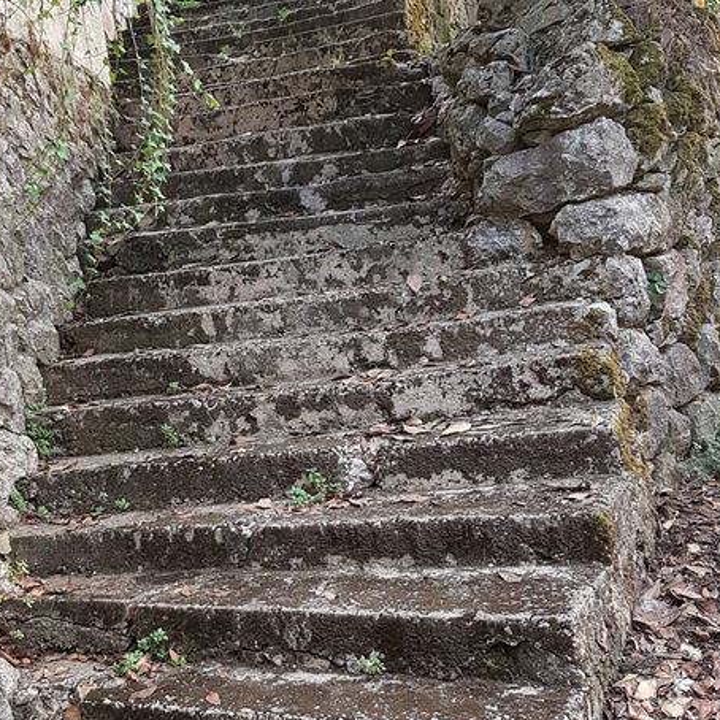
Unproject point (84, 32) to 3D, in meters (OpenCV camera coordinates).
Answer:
(-1.54, -1.82, 4.63)

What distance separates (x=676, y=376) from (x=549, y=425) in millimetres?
1195

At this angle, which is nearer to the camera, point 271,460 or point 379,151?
point 271,460

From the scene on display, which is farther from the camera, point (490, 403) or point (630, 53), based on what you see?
point (630, 53)

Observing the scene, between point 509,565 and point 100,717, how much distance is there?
125 centimetres

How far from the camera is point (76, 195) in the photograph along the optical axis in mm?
4221

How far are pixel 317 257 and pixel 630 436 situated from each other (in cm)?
167

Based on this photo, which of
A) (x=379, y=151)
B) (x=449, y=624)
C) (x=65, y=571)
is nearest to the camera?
(x=449, y=624)

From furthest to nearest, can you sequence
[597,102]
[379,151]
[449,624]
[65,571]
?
1. [379,151]
2. [597,102]
3. [65,571]
4. [449,624]

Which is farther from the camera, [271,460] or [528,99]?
[528,99]

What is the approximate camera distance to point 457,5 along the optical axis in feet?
25.1

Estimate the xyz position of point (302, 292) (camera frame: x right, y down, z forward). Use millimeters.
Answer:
(-271, -311, 3857)

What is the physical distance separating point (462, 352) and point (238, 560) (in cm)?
122

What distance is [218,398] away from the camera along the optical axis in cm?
325

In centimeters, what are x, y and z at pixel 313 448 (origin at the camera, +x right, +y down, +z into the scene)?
(-17, 31, 291)

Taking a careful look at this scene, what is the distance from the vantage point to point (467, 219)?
392 cm

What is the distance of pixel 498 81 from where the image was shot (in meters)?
3.90

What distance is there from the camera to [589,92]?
11.6ft

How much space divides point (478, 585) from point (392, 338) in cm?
126

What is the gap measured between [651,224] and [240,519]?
6.92ft

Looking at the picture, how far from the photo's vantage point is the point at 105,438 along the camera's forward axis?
3295mm

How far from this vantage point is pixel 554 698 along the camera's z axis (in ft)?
6.51

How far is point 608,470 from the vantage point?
2.69 metres
